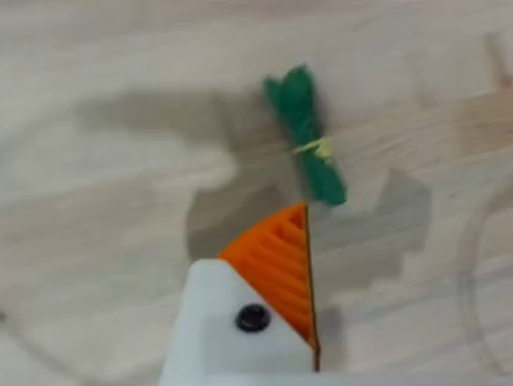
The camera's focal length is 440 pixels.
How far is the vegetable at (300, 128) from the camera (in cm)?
32.2
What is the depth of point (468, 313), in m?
0.377
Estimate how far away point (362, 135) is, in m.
0.346
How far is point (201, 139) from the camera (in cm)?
31.9
